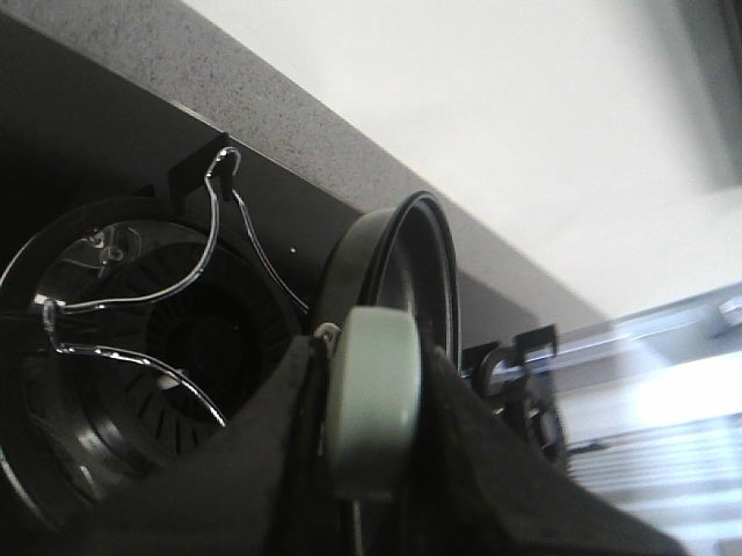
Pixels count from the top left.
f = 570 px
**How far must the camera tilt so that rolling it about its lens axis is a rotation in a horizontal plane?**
58 degrees

